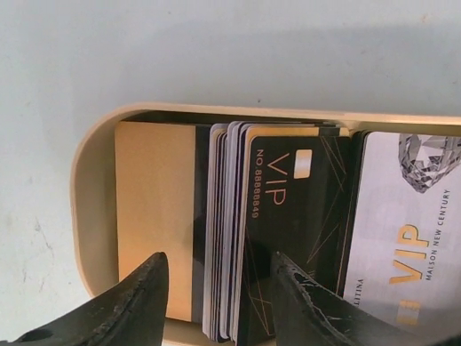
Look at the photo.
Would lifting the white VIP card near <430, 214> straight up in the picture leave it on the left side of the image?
no

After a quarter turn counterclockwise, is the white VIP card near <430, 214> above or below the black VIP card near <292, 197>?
above

